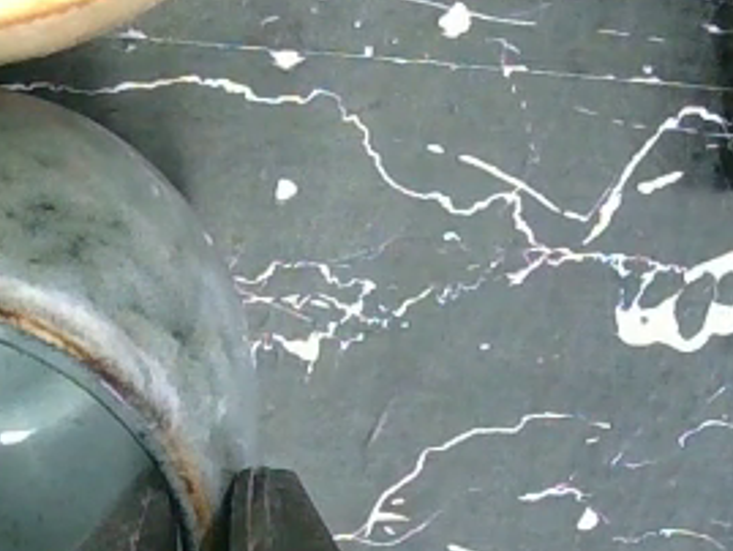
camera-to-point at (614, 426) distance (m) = 0.28
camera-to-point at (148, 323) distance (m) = 0.13
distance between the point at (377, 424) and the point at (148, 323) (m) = 0.13
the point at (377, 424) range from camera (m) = 0.25
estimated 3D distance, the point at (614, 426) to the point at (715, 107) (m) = 0.08
